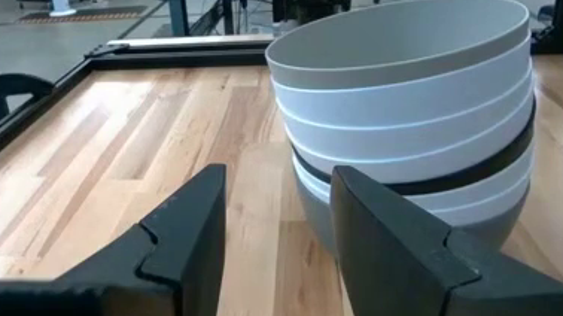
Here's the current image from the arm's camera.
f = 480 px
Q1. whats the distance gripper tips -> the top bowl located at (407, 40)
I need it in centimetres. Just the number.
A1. 28.6

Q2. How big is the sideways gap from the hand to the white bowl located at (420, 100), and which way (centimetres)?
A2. right by 7.5

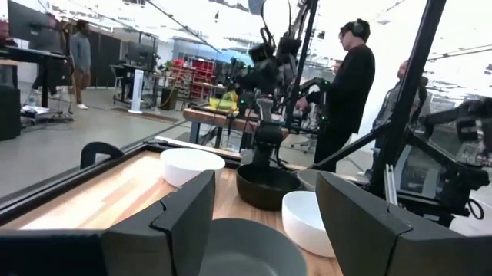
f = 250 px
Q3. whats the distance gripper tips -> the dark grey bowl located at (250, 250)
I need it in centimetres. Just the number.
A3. 32.8

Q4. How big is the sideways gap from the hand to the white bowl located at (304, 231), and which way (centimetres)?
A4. right by 8.5

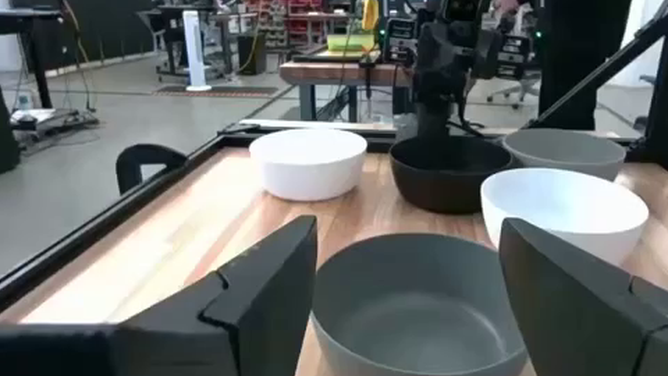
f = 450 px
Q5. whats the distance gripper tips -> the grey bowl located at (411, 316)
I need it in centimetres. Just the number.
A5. 29.2

